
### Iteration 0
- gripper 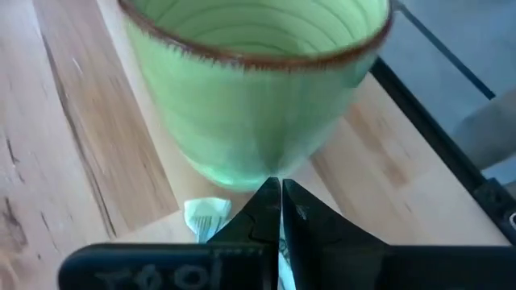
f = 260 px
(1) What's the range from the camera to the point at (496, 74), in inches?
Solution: 57.1 inches
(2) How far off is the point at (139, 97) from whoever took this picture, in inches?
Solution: 7.1 inches

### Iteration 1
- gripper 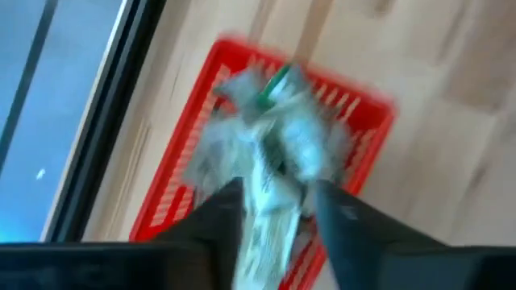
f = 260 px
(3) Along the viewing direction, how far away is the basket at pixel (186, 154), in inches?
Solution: 6.9 inches
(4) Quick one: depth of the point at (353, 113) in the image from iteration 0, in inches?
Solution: 7.9 inches
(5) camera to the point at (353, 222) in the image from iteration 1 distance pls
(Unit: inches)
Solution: 3.0 inches
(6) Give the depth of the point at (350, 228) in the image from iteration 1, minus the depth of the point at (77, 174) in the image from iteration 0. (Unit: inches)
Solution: -3.0 inches
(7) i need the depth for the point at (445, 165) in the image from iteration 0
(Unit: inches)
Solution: 7.5 inches
